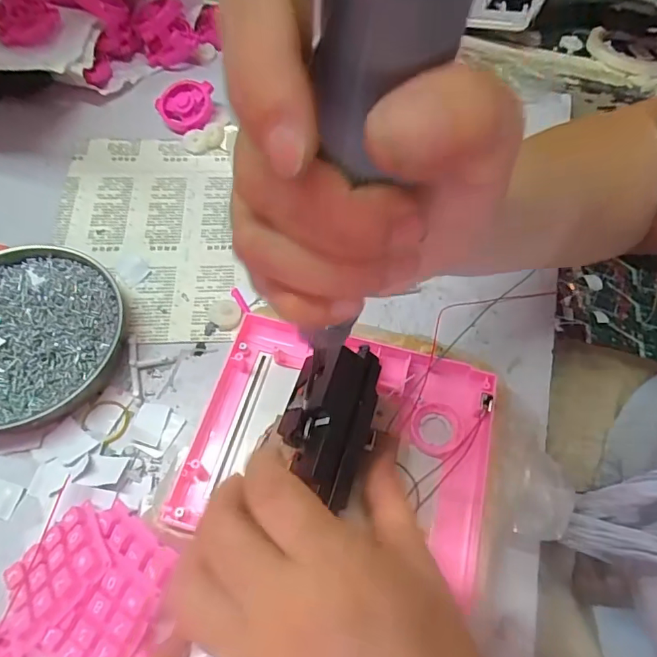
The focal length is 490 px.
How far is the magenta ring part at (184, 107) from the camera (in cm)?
45.6
